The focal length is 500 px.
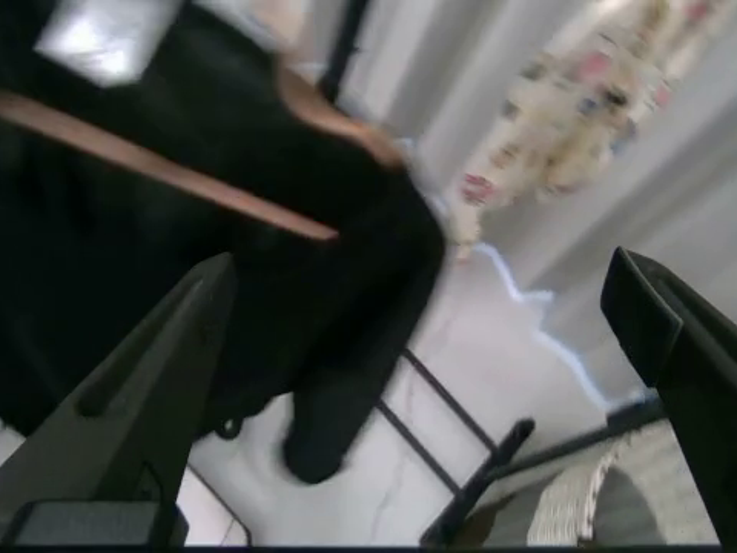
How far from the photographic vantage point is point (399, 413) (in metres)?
1.118

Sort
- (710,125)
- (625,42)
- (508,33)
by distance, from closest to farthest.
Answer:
(625,42), (710,125), (508,33)

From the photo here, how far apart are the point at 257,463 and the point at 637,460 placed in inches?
27.87

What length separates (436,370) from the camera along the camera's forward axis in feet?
3.923

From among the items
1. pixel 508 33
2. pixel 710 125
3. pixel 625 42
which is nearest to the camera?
pixel 625 42

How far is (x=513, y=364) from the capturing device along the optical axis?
1.268m

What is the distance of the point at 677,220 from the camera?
0.930 meters

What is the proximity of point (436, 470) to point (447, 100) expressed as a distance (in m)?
0.906

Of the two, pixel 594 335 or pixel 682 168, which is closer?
pixel 682 168

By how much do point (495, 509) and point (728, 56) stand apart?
35.59 inches

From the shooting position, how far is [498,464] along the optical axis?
3.625 feet

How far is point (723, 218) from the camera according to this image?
2.847 ft

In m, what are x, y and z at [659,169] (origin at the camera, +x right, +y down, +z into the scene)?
(0.562, -0.206, 0.924)

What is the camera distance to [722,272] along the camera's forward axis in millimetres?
907

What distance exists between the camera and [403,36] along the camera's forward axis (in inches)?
47.25

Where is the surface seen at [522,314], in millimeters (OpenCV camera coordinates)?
(427, 104, 1348)

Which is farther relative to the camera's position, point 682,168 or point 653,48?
point 682,168

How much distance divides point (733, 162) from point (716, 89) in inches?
5.07

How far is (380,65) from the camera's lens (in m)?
1.291

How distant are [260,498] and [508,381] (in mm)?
658

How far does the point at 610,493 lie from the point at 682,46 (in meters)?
0.768

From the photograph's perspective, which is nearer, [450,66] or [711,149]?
[711,149]

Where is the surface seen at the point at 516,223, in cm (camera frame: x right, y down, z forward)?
(37.3, -13.4, 122.7)
